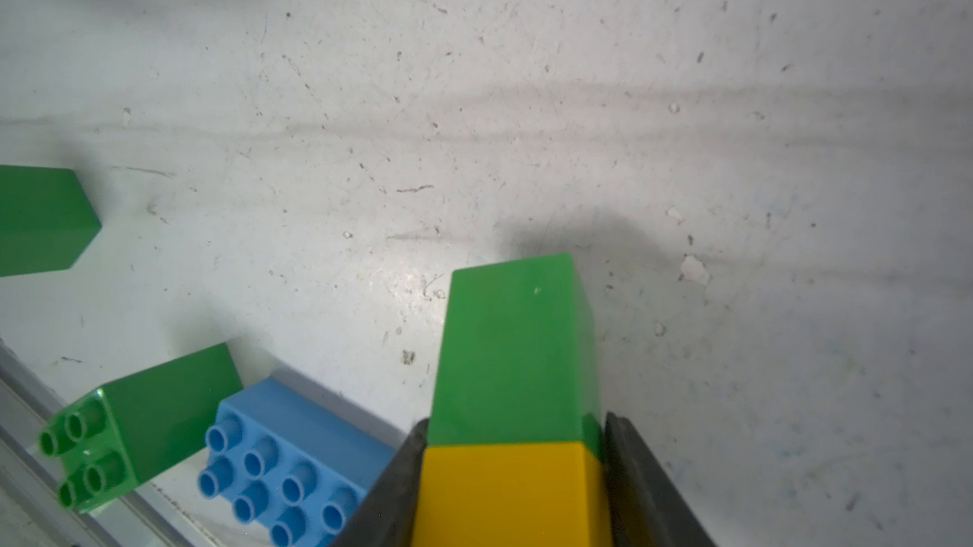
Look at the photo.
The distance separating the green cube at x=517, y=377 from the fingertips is 24 millimeters.
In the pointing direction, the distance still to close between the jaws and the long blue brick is 12 millimeters.
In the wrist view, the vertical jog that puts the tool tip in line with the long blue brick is 29 millimeters down.
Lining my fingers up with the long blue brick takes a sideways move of 72 millimeters to the left.
